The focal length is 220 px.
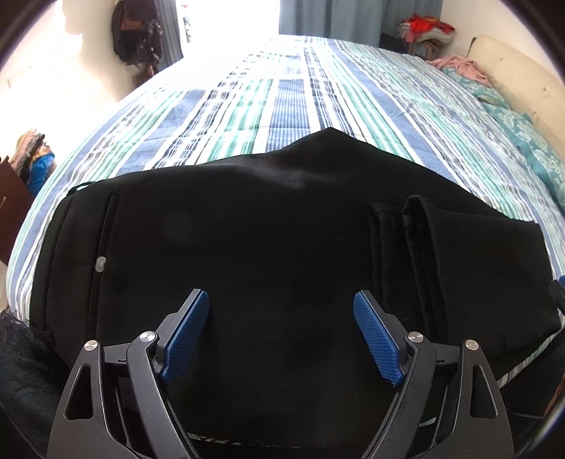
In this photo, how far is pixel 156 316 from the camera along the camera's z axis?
0.11 meters

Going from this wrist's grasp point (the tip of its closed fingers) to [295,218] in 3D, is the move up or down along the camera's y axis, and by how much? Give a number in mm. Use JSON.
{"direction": "up", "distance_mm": 46}

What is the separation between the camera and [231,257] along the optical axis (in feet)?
0.44

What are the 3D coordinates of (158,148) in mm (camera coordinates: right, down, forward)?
(-171, -121, 255)

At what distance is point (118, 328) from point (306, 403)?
0.12 meters

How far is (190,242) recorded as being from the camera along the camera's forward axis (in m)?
0.13

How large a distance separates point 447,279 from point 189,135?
0.33 m

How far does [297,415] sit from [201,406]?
0.05 metres

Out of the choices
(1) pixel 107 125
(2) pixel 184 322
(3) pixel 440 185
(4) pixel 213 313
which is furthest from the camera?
(1) pixel 107 125

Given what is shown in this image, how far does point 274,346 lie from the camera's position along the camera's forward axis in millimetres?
110

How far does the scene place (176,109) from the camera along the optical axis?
33.0cm

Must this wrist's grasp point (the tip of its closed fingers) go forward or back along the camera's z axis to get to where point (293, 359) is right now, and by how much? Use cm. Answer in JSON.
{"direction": "back", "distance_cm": 2.4}

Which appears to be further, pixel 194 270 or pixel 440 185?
pixel 440 185

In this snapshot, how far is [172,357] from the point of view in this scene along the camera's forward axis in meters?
0.07

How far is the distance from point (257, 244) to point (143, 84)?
78.5cm

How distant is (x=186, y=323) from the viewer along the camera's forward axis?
0.09 meters

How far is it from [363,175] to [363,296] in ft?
0.37

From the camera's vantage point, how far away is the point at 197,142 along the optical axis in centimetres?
25.5

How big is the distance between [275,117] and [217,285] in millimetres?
261

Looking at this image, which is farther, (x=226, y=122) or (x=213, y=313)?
(x=226, y=122)

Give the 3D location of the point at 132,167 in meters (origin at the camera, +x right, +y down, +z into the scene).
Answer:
(-0.197, -0.089, 0.233)

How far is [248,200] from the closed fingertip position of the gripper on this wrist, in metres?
0.07

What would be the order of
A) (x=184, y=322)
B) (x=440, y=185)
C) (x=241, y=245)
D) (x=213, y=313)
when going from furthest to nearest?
1. (x=440, y=185)
2. (x=241, y=245)
3. (x=213, y=313)
4. (x=184, y=322)

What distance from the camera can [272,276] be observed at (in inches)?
5.23

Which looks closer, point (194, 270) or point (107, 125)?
point (194, 270)

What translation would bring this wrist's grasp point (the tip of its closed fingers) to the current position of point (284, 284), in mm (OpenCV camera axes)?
(3, -4, 1)

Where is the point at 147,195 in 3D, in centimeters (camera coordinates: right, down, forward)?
(-9.8, -2.9, 13.9)
